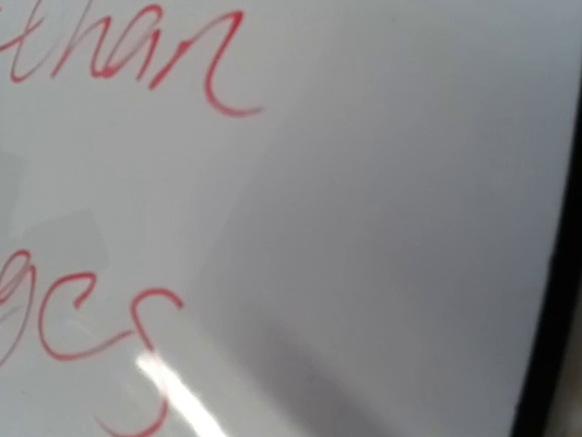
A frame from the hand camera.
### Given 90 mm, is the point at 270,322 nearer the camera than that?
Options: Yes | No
No

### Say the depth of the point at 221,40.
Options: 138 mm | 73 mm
138 mm

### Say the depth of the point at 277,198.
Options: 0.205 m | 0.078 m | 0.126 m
0.126 m

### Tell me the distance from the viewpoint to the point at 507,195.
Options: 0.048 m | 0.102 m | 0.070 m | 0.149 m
0.102 m

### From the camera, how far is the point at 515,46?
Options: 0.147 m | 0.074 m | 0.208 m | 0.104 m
0.104 m

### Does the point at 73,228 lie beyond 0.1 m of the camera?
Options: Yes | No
Yes

